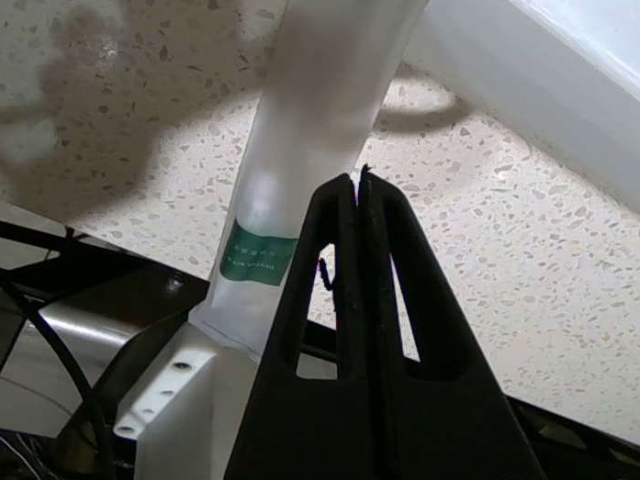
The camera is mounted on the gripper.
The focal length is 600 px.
Is point (112,179) more in the foreground than point (595,367)? (Y/N) Y.
distance camera point (385,50) 163 mm.
Tell me the distance between the camera and point (415,142). 207 mm.
